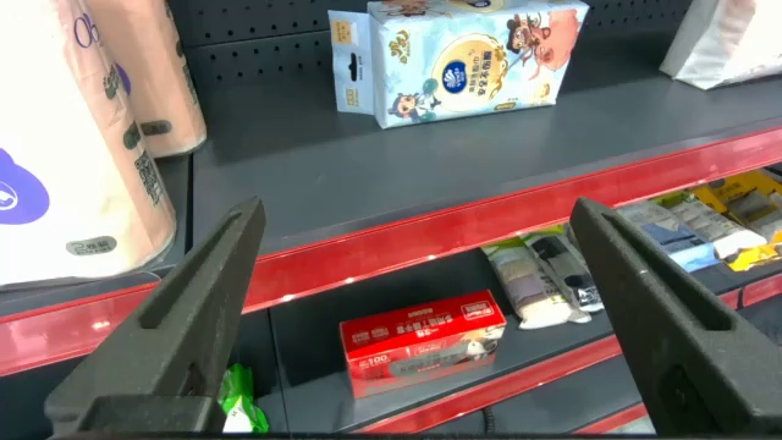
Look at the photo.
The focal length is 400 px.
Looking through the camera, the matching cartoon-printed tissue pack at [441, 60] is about 0.379 meters away.
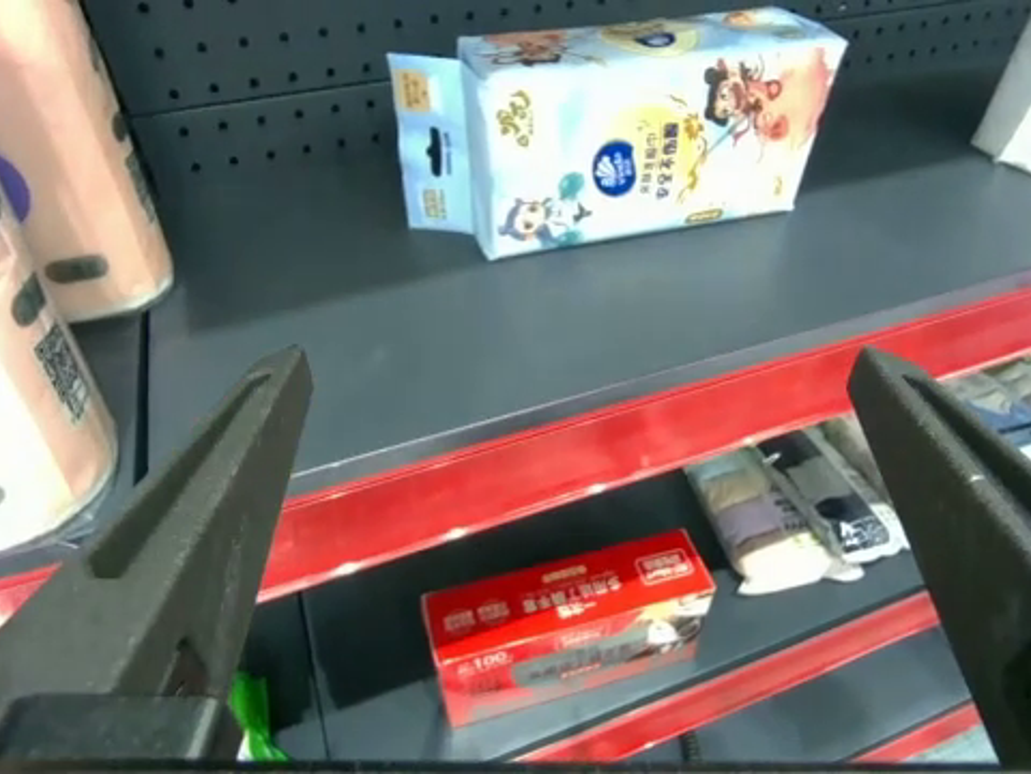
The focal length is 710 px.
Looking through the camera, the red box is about 0.567 meters away.
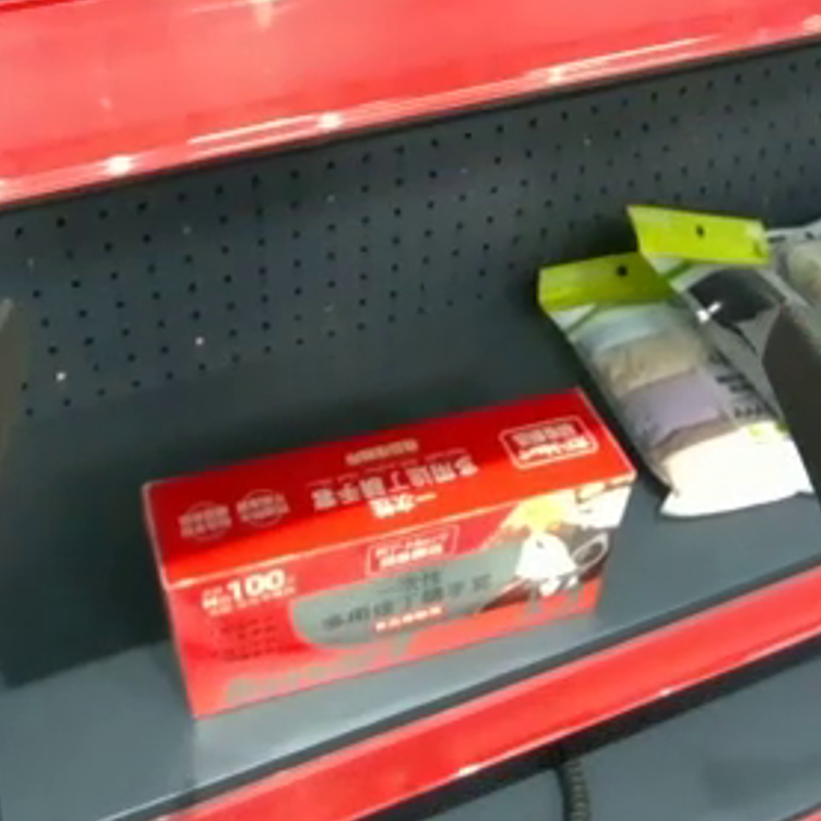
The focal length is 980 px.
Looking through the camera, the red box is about 0.462 meters away.
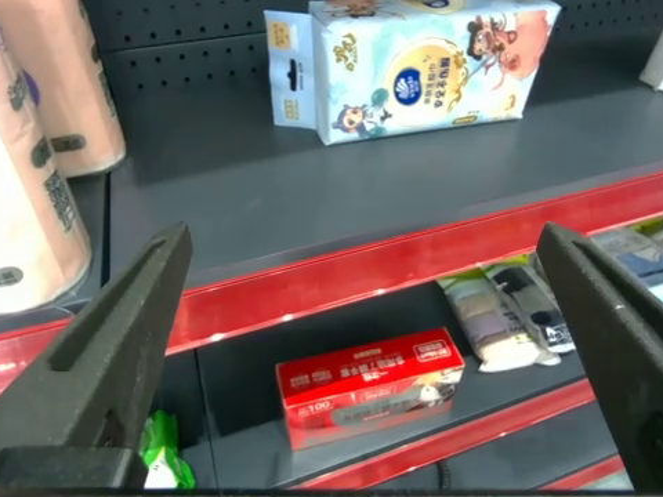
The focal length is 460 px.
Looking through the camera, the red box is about 0.565 meters away.
